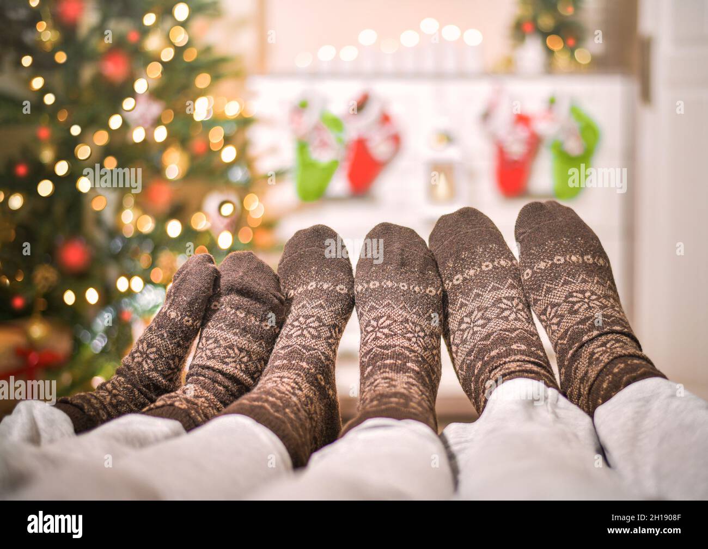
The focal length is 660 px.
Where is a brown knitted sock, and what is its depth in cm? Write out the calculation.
Pixel: (306, 348)
Edge pixels: (293, 464), (323, 225)
Apparent span = sqrt((323 - 293)^2 + (464 - 225)^2) = 241 px
Actual span ≈ 27.0 cm
Depth = focal length * actual span / apparent span = 660 * 27.0 / 241 = 73.9 cm
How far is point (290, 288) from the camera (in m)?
0.90
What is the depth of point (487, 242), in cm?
93.4
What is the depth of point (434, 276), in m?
0.91
